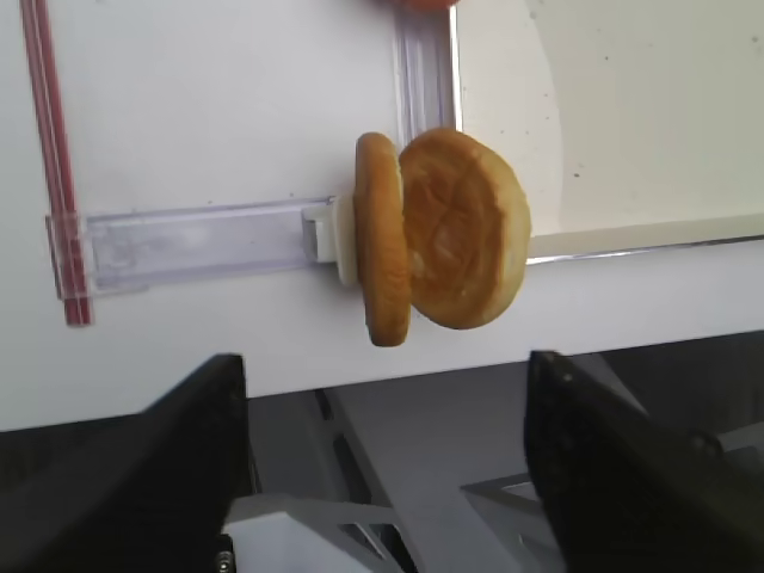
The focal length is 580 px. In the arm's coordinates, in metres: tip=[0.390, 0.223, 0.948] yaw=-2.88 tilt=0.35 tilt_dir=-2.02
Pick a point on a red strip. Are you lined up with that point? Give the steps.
Red strip: at (36, 18)
Where the gripper would land: (300, 275)
Offset right in the image: about -0.111 m
Offset up in the image: about 0.118 m
Image right, in the arm's axes = (cos(yaw), sin(yaw)) = (cos(-2.88), sin(-2.88)) = (-0.966, -0.259)
Image up, in the arm's axes = (-sin(yaw), cos(yaw)) = (0.259, -0.966)
Move = offset right * image right + offset up * image up = -0.111 * (-0.966, -0.259) + 0.118 * (0.259, -0.966) = (0.138, -0.085) m
New position = tip + move = (0.390, 0.223) + (0.138, -0.085) = (0.528, 0.138) m
Distance to move = sqrt(0.138^2 + (-0.085)^2) = 0.162 m
Lined up (within 0.02 m)? 0.162 >= 0.02, so no
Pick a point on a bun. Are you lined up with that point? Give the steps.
Bun: at (466, 205)
Where the gripper would land: (300, 275)
Offset right in the image: about 0.062 m
Offset up in the image: about 0.036 m
Image right, in the arm's axes = (cos(yaw), sin(yaw)) = (cos(-2.88), sin(-2.88)) = (-0.966, -0.259)
Image up, in the arm's axes = (-sin(yaw), cos(yaw)) = (0.259, -0.966)
Move = offset right * image right + offset up * image up = 0.062 * (-0.966, -0.259) + 0.036 * (0.259, -0.966) = (-0.051, -0.051) m
New position = tip + move = (0.390, 0.223) + (-0.051, -0.051) = (0.339, 0.172) m
Distance to move = sqrt((-0.051)^2 + (-0.051)^2) = 0.072 m
Lined up (within 0.02 m)? 0.072 >= 0.02, so no
